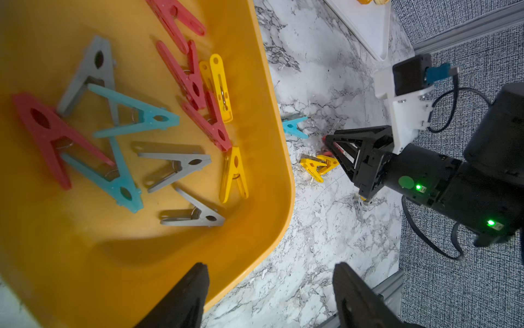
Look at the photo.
If the frame stays fixed, which way must the picture move to put the teal clothespin @ (121, 188) in the centre, left or right?
=> right
To reach the yellow clothespin @ (233, 167) starting at the teal clothespin @ (121, 188), which would be the wrong way to move in the image, left or right?
=> left
